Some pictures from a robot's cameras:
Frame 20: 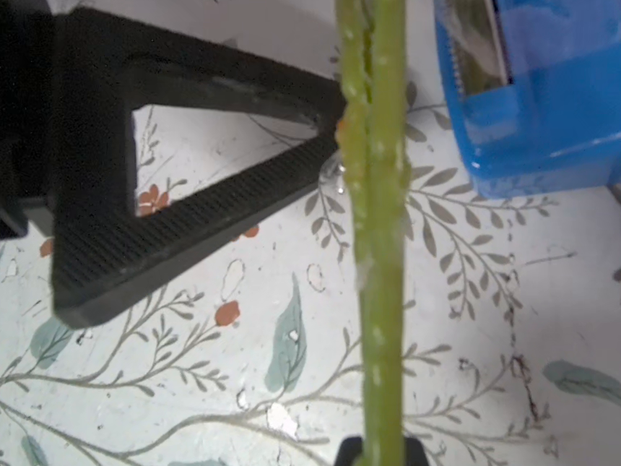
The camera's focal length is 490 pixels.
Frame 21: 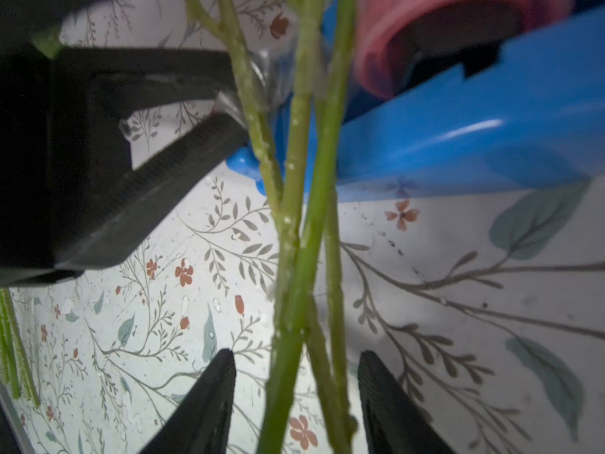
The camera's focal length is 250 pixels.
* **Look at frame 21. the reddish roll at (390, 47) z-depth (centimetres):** 5.3
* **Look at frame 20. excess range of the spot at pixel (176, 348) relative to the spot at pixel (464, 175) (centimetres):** 4.1
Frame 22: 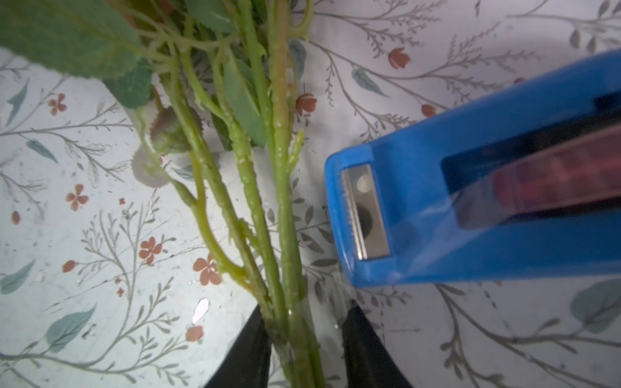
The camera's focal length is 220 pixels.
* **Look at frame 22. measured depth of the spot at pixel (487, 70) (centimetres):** 10.8
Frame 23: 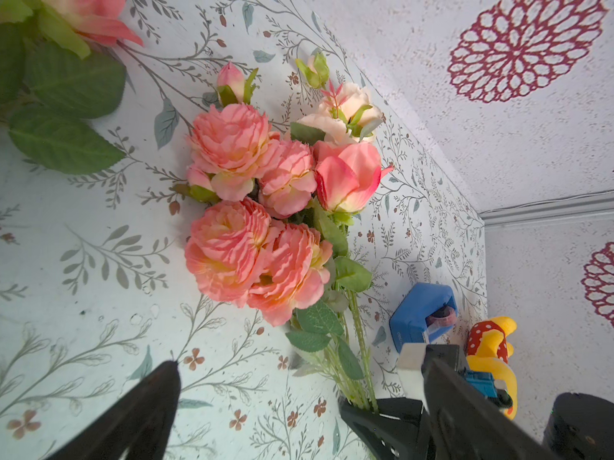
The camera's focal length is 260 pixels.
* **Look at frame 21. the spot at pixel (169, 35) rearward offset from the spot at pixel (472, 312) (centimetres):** 8.1
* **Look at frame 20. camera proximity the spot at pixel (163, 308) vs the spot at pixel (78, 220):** spot at pixel (78, 220)
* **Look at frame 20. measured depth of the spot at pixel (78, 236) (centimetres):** 9.4
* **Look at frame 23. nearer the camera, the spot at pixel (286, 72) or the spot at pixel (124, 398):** spot at pixel (124, 398)
